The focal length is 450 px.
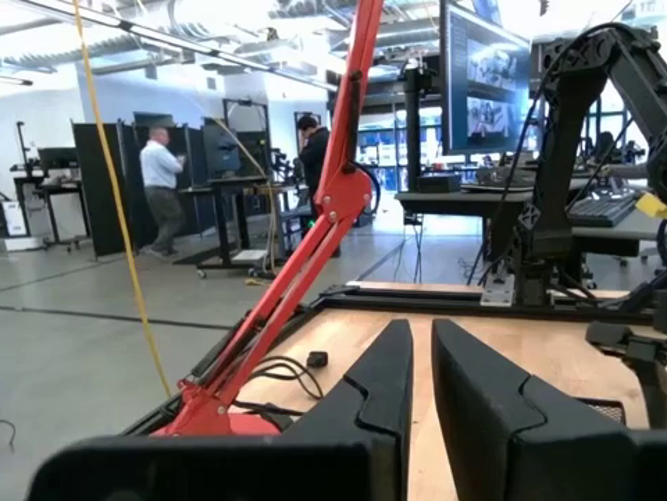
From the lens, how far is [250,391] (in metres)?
0.54

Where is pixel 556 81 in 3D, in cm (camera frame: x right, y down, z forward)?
(28.5, -21.6, 55.0)

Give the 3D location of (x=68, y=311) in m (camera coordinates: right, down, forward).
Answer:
(-2.142, 0.493, 3.842)

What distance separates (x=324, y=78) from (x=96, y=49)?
2.52 meters

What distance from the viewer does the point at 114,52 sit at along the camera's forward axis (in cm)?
530.1

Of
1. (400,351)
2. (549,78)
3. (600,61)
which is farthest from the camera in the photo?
(549,78)

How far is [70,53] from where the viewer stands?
532.8cm

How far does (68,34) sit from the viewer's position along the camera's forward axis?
5.27m

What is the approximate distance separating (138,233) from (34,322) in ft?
6.02

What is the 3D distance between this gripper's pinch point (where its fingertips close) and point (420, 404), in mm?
409

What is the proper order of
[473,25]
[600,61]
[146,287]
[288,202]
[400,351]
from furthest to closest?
[288,202], [146,287], [473,25], [600,61], [400,351]

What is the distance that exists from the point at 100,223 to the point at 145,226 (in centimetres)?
49.5

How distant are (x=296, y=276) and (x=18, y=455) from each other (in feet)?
7.13

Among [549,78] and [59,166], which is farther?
[59,166]

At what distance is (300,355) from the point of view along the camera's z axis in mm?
632

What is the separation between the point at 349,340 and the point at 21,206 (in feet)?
20.37

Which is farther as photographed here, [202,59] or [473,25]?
[202,59]

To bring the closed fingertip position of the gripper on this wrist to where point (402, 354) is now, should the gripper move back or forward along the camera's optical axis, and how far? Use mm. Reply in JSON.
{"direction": "back", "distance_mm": 25}

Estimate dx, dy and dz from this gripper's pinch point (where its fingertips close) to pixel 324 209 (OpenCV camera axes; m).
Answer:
(-0.027, -0.056, 0.285)

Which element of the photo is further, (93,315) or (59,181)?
(59,181)

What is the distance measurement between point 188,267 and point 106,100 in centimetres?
221.6

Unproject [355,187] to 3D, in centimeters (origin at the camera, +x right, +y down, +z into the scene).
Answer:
(2.0, -5.6, 39.7)

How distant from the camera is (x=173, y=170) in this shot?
4.78 metres

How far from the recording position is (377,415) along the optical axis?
61 millimetres

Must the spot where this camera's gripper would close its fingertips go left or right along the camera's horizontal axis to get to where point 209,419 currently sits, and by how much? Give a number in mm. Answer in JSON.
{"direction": "left", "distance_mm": 118}

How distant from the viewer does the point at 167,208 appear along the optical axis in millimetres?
4960

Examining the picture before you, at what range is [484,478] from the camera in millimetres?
67
